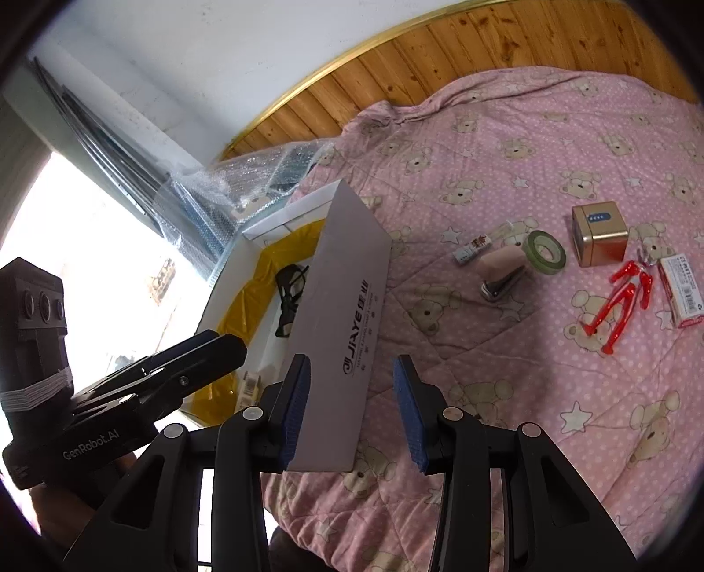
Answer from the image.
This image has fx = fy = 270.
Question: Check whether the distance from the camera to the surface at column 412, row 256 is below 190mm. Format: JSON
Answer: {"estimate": false}

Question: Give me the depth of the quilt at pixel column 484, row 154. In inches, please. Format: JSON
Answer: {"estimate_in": 13.8}

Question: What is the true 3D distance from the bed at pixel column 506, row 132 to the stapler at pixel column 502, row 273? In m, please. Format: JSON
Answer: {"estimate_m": 0.301}

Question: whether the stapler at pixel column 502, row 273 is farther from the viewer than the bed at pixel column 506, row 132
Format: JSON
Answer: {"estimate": false}

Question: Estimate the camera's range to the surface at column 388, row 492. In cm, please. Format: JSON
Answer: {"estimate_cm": 20.0}

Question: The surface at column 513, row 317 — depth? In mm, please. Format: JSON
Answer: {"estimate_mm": 223}

